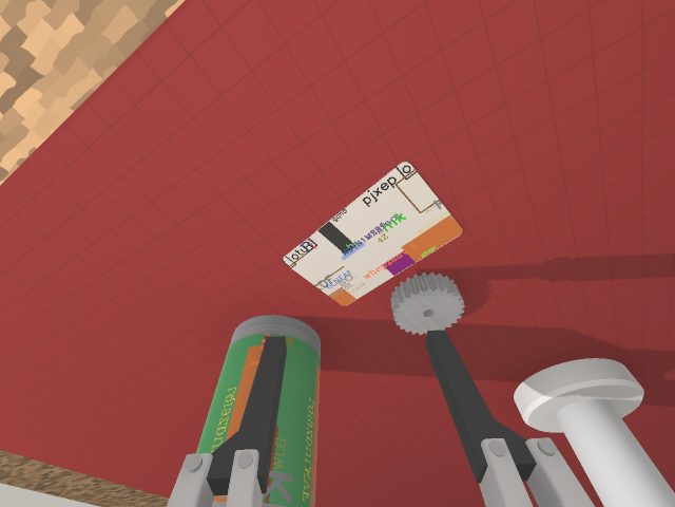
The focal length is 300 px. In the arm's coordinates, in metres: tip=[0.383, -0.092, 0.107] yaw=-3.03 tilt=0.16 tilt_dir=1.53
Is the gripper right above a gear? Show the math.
Gear: at (423, 298)
Where the gripper would land: (351, 271)
Error right in the image ≈ 0.041 m
Error up in the image ≈ -0.011 m
Image right, in the arm's axes = (cos(yaw), sin(yaw)) = (cos(-3.03), sin(-3.03)) = (-0.994, -0.111)
Image up, in the arm's axes = (-sin(yaw), cos(yaw)) = (0.111, -0.994)
Move = error right × image right + error up × image up = 0.041 × (-0.994, -0.111) + (-0.011) × (0.111, -0.994) = (-0.042, 0.006) m
Target = tip + move = (0.383, -0.092) + (-0.042, 0.006) = (0.341, -0.086) m
Distance to move = √((-0.042)² + 0.006²) = 0.042 m
Lined up (within 0.02 m)? 0.042 ≥ 0.02, so no
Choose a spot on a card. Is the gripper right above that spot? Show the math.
Card: at (374, 237)
Where the gripper would land: (351, 271)
Error right in the image ≈ 0.013 m
Error up in the image ≈ 0.024 m
Image right, in the arm's axes = (cos(yaw), sin(yaw)) = (cos(-3.03), sin(-3.03)) = (-0.994, -0.111)
Image up, in the arm's axes = (-sin(yaw), cos(yaw)) = (0.111, -0.994)
Move = error right × image right + error up × image up = 0.013 × (-0.994, -0.111) + 0.024 × (0.111, -0.994) = (-0.010, -0.025) m
Target = tip + move = (0.383, -0.092) + (-0.010, -0.025) = (0.373, -0.117) m
Distance to move = √((-0.010)² + (-0.025)²) = 0.027 m
Lined up (within 0.02 m)? 0.027 ≥ 0.02, so no
